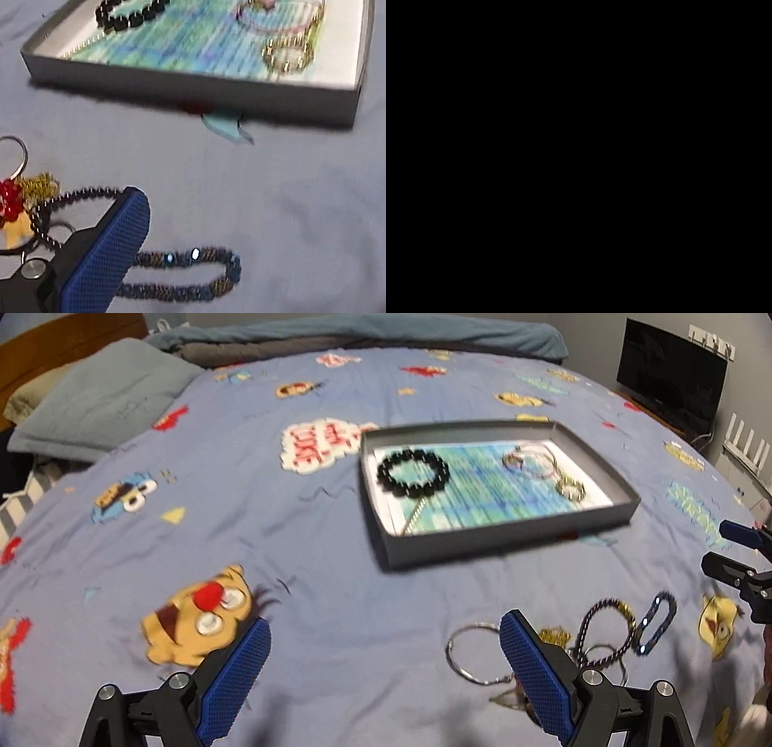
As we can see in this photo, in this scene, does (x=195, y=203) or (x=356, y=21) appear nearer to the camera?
(x=195, y=203)

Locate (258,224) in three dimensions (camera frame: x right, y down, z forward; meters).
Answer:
(0.033, 0.036, 0.188)

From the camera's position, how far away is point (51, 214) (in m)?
0.227

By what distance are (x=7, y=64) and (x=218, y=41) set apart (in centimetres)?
23.4

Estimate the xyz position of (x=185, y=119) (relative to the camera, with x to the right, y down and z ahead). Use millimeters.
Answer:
(-5, -25, 254)

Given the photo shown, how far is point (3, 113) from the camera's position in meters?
0.306

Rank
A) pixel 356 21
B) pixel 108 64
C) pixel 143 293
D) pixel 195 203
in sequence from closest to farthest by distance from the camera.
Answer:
pixel 143 293
pixel 195 203
pixel 108 64
pixel 356 21

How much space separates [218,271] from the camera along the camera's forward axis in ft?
0.577

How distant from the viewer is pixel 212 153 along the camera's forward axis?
0.229 metres

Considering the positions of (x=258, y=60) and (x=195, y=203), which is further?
(x=258, y=60)

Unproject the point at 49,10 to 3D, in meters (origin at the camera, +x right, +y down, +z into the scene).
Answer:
(-0.189, -0.168, 0.413)

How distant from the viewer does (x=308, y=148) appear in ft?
0.702

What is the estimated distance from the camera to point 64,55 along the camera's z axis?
0.344 metres

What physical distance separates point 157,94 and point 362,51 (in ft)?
0.519

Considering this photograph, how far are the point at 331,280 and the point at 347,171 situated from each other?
6.8 cm

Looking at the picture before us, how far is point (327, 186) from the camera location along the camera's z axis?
0.193 m

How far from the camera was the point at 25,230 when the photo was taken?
0.742 feet

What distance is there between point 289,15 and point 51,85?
0.750 ft

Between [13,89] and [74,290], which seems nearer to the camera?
[74,290]

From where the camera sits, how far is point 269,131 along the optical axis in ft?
0.753

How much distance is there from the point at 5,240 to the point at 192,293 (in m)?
0.138

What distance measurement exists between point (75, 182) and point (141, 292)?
0.300 ft

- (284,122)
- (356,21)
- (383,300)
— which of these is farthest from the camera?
(356,21)
